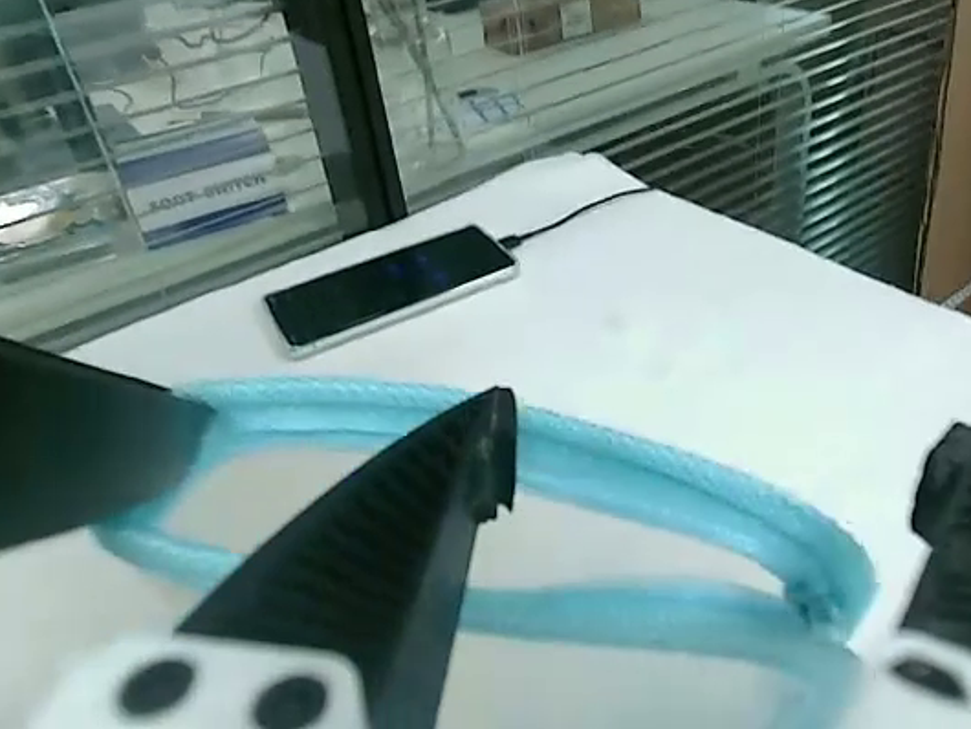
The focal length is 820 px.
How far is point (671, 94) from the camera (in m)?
0.907
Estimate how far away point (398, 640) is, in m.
0.084
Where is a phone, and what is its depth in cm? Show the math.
Location: (392, 286)
Edges: (278, 327), (504, 248)
Span in the image = sqrt((504 - 278)^2 + (327 - 248)^2) = 239 px
Actual span: about 16.4 cm
Depth = focal length * actual span / span in the image = 820 * 16.4 / 239 = 56.3 cm
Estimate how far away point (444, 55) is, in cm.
72.7
